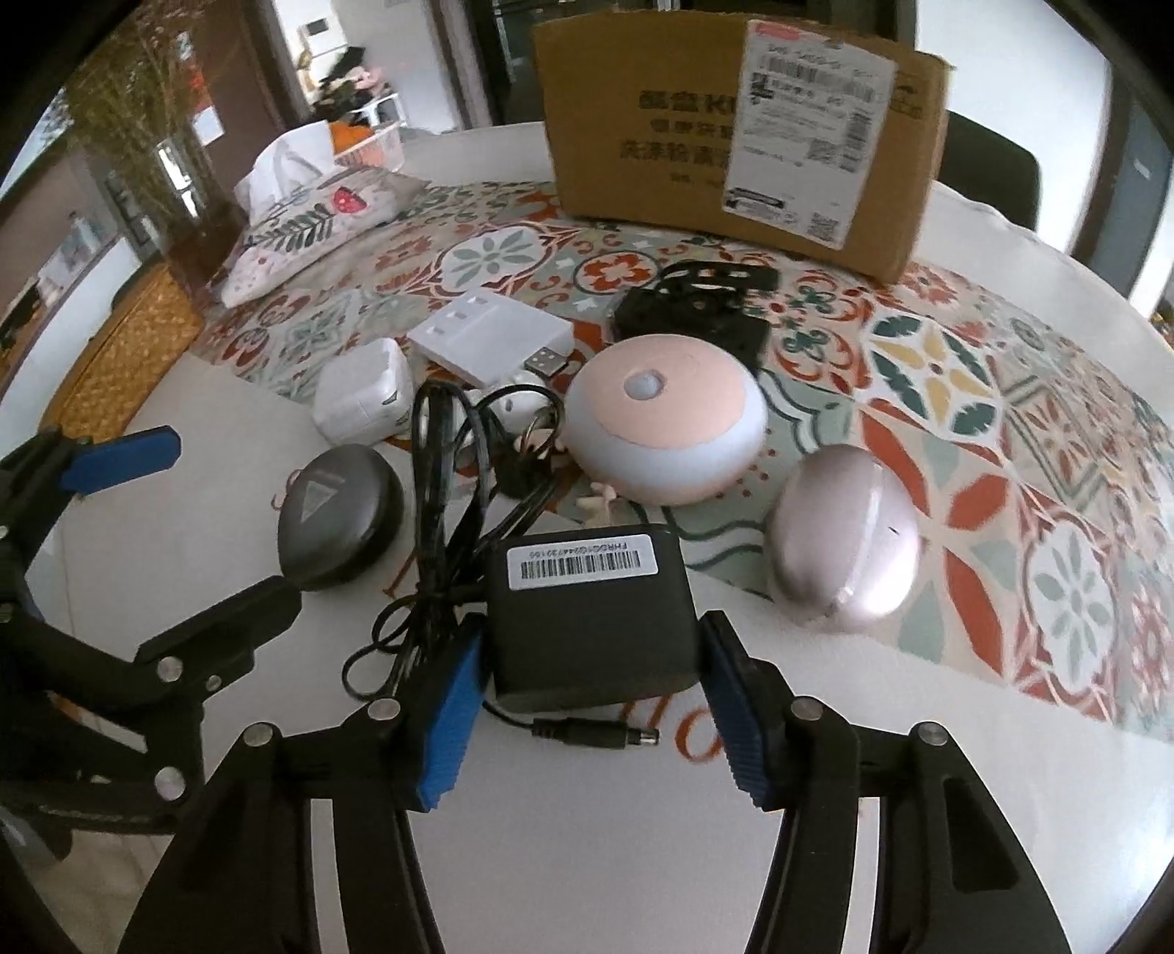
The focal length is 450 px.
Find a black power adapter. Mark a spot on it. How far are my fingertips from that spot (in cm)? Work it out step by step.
Where the fingertips would meet: pixel (597, 630), depth ≈ 12.9 cm
Black power adapter: pixel (593, 613), depth ≈ 10.6 cm
Ahead = object depth − fingertip depth = 10.6 − 12.9 = -2.3 cm
Right of the fingertips ≈ -0.1 cm
Down from the fingertips ≈ -1.1 cm
Total distance = √(ahead² + right² + down²) = √((-2.3)² + (-0.1)² + (-1.1)²) = 2.6 cm
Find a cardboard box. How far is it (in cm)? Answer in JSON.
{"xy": [734, 140], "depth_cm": 17.7}
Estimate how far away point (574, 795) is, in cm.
11.3
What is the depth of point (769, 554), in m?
0.13
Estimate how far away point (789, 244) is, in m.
0.22
